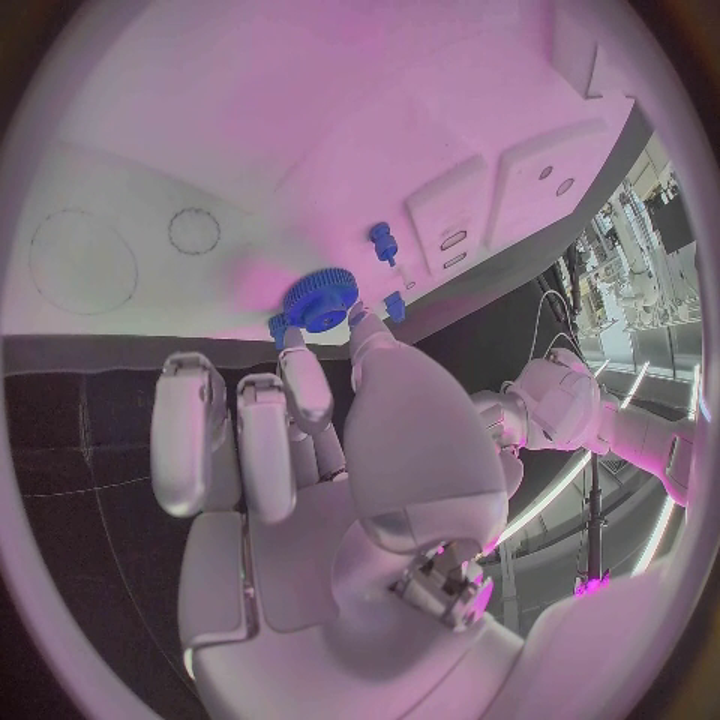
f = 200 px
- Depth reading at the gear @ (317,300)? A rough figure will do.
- 14 centimeters.
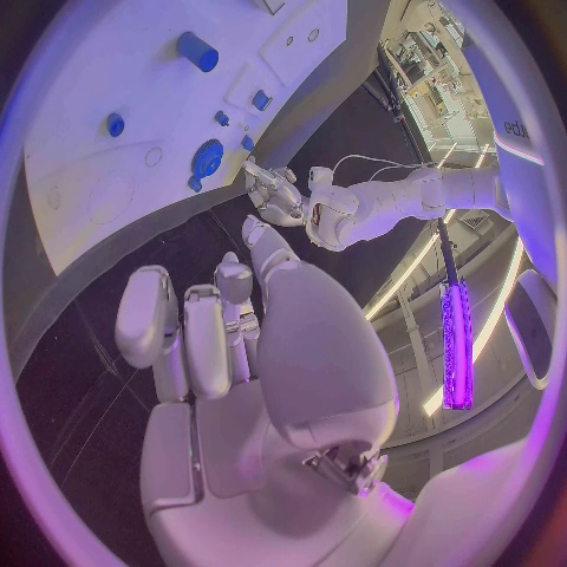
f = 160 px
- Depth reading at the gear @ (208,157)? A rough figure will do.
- 21 centimeters.
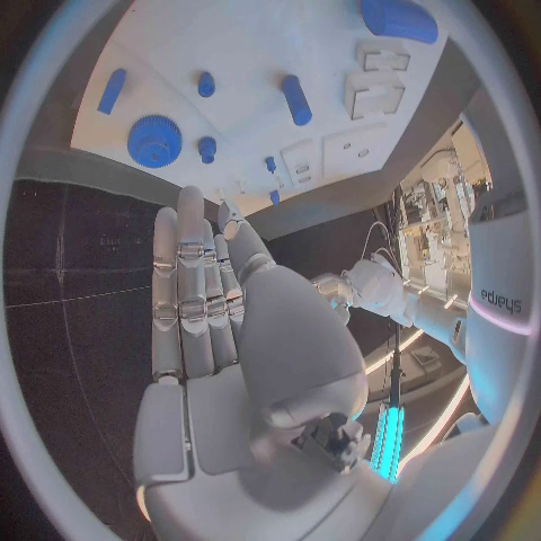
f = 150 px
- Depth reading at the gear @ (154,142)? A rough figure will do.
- 11 centimeters.
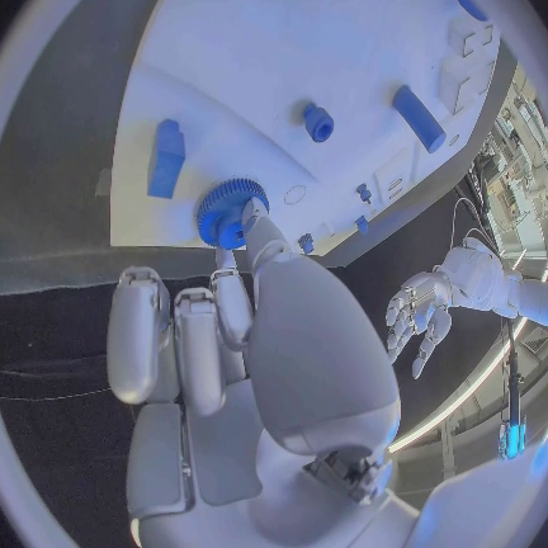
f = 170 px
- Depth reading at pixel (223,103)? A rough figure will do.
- 6 centimeters.
